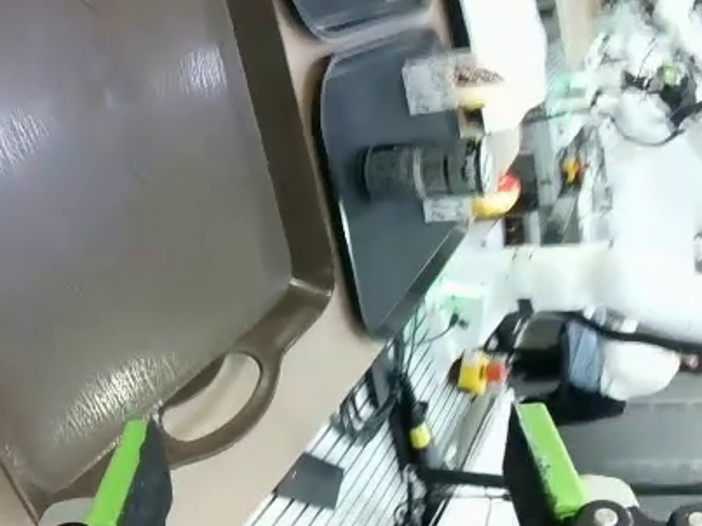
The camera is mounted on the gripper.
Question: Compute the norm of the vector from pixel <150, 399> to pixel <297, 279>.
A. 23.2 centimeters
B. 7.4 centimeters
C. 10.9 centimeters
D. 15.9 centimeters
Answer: D.

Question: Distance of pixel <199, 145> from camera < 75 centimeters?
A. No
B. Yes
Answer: B.

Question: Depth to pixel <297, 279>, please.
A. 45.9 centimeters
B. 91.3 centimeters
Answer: A.

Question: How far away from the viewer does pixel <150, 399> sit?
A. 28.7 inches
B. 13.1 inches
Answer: B.

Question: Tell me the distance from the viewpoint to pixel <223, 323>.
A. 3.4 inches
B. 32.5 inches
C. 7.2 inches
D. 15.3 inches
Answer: D.

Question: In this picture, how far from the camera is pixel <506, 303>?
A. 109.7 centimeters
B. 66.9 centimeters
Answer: A.

